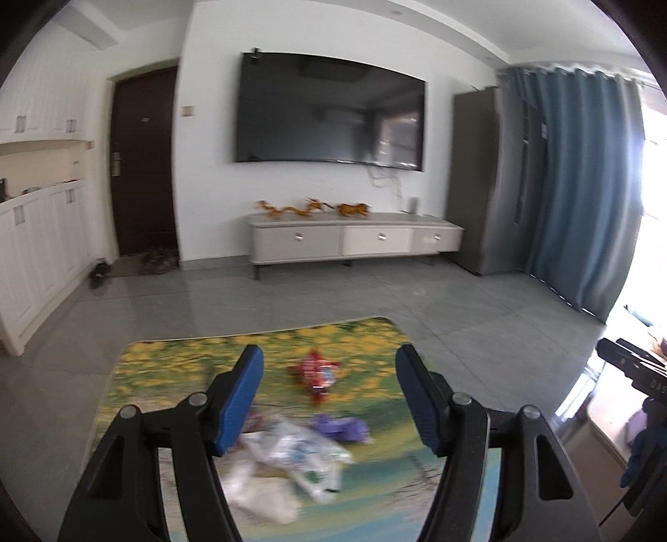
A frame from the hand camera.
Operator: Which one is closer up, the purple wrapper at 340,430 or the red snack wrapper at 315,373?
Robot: purple wrapper
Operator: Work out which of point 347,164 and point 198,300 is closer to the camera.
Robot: point 198,300
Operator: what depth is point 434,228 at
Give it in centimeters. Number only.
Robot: 201
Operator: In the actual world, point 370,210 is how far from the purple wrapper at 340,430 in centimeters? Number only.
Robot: 201
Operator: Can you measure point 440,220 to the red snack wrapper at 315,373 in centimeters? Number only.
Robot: 215
